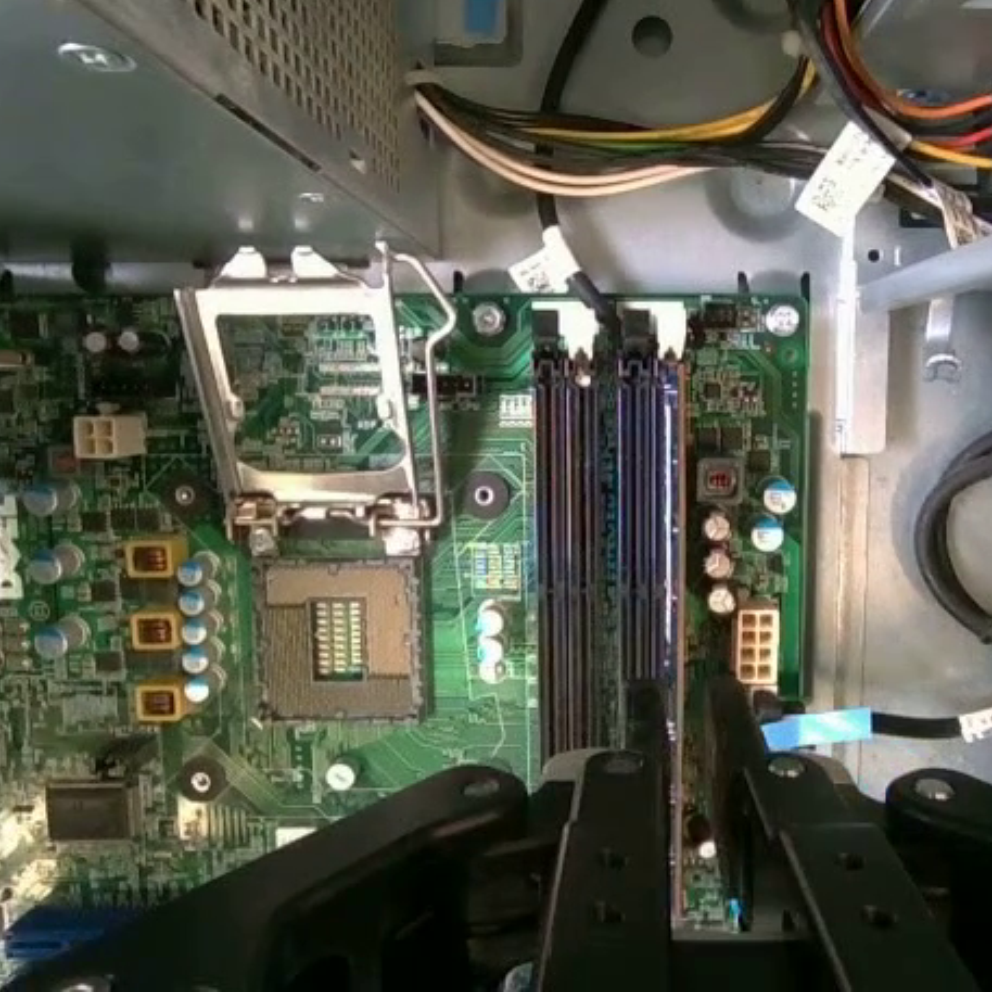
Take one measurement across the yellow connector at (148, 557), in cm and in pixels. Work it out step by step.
Actual size ≈ 1.4 cm
Endpoints: (126, 557), (183, 557)
Apparent size = 183 - 126 = 57 px
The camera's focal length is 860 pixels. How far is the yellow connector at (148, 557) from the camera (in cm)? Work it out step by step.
Distance from the camera = focal length * actual size / apparent size = 860 * 1.4 / 57 = 21.1 cm
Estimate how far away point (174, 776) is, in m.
0.222
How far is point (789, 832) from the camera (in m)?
0.096
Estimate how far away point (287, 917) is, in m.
0.079
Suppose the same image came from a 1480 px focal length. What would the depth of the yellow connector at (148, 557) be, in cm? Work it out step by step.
Distance from the camera = focal length * actual size / apparent size = 1480 * 1.4 / 57 = 36.4 cm
